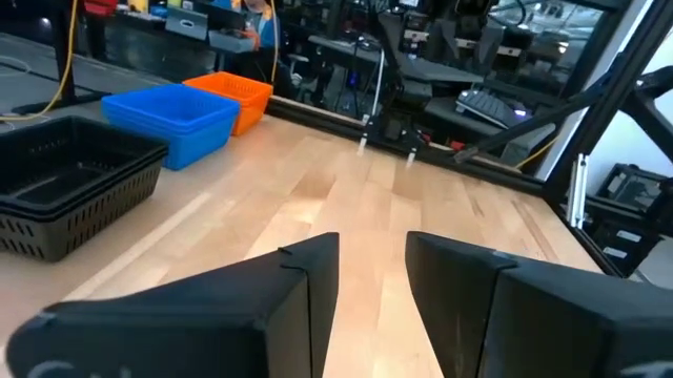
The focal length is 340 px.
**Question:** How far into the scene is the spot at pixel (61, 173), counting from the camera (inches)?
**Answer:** 15.5 inches

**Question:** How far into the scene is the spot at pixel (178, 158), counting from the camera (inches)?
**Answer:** 18.0 inches

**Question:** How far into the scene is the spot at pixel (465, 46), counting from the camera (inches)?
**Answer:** 19.9 inches

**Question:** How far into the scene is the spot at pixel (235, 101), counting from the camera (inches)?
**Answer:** 22.1 inches

